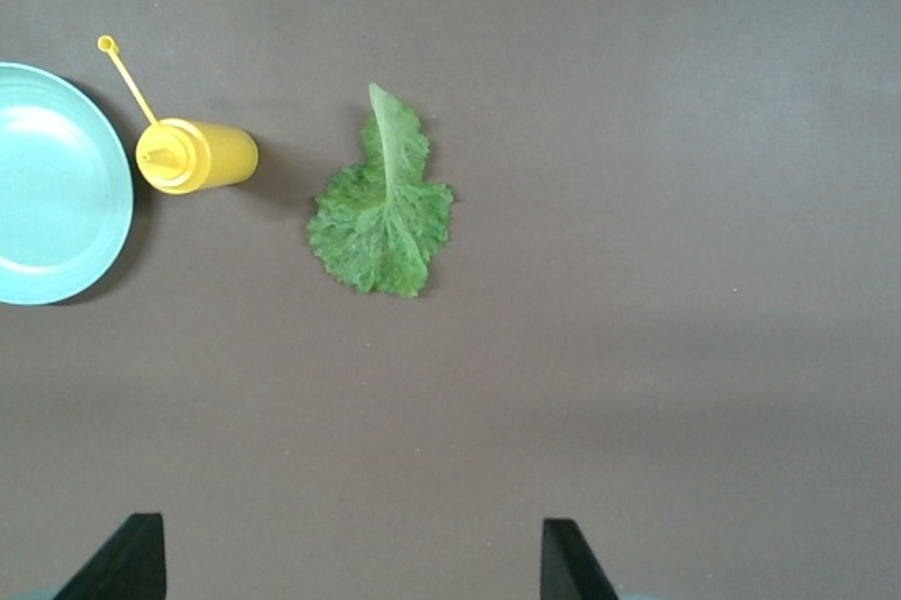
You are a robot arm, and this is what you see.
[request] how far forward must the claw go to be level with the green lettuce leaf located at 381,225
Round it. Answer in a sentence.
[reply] The green lettuce leaf located at 381,225 is 15 inches ahead.
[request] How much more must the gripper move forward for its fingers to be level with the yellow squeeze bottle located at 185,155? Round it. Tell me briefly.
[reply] Approx. 10 inches.
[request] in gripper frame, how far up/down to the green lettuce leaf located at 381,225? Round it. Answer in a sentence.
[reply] For the arm to point straight at the green lettuce leaf located at 381,225, its up/down shift in the end effector's frame is 3 inches up.
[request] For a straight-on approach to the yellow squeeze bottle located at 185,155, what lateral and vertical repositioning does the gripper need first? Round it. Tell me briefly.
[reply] 5 inches left and 5 inches up, roughly.
